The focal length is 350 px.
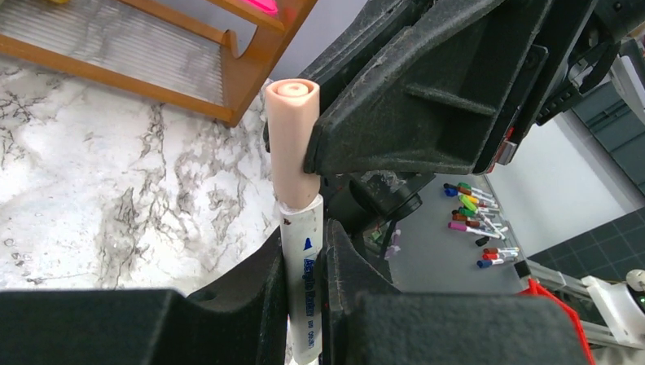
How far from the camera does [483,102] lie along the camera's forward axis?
0.409 ft

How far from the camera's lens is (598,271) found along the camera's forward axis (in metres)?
1.702

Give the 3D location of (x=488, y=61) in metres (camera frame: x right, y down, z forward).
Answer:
(0.058, -0.042, 0.121)

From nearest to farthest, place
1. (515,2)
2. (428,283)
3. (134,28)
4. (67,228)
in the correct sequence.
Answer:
(515,2), (67,228), (134,28), (428,283)

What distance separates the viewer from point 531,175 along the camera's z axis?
90.81 inches

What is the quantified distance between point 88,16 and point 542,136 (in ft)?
8.505

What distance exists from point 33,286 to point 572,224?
2426 millimetres

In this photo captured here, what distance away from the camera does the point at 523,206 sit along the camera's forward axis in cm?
228.7

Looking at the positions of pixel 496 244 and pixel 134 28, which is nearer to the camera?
pixel 134 28

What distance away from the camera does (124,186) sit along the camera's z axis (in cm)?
33.9

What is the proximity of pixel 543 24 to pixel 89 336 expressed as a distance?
15.9 cm

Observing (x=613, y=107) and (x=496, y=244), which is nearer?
(x=496, y=244)

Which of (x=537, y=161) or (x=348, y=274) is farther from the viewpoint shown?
(x=537, y=161)

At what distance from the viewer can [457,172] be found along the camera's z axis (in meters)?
0.130

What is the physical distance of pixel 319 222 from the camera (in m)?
0.100

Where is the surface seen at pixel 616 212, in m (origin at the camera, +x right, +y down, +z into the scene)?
(1.581, 0.160, 1.861)

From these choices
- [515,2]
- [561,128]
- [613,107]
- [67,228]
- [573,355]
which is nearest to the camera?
[573,355]

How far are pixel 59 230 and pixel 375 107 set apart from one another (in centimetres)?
30.3

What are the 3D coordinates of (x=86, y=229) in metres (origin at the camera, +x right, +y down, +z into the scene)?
(-0.199, 0.040, 0.298)

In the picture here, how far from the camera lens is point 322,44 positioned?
62.2 centimetres

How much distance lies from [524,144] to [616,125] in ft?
1.752

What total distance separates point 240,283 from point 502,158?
0.378 feet

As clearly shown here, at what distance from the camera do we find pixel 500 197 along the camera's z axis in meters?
2.437
